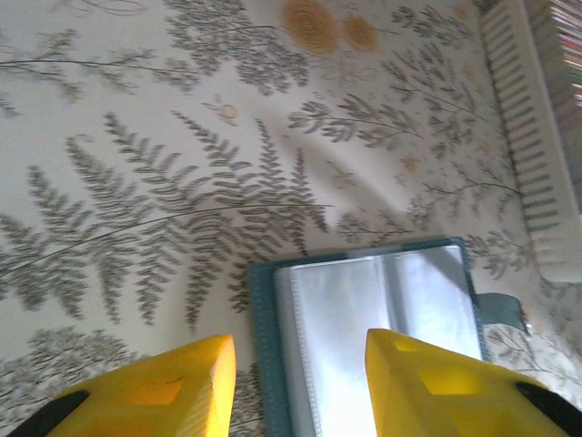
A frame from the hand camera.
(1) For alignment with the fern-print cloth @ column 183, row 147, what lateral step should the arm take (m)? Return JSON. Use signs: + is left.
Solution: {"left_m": 0.055}
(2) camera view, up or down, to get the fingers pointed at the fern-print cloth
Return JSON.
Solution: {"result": "up"}
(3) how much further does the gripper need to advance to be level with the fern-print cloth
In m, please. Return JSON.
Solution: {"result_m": 0.095}
